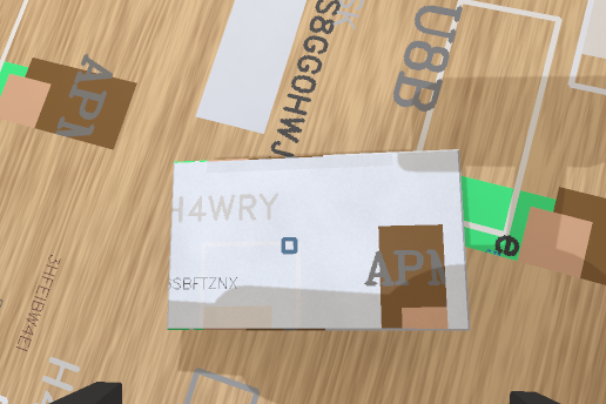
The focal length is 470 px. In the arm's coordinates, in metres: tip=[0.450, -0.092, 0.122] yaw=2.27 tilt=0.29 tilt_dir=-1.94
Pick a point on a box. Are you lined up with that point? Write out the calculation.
Box: at (320, 243)
Where the gripper would land: (336, 364)
Gap right in the image: about -0.004 m
Gap up in the image: about 0.048 m
Image right, in the arm's axes = (cos(yaw), sin(yaw)) = (cos(2.27), sin(2.27)) = (-0.644, 0.765)
Image up, in the arm's axes = (-sin(yaw), cos(yaw)) = (-0.765, -0.644)
Move = gap right * image right + gap up * image up = -0.004 * (-0.644, 0.765) + 0.048 * (-0.765, -0.644) = (-0.034, -0.034) m
Target = tip + move = (0.450, -0.092) + (-0.034, -0.034) = (0.416, -0.126) m
Length of the move = sqrt((-0.034)^2 + (-0.034)^2) = 0.048 m
Lined up (within 0.02 m)? 0.048 >= 0.02, so no
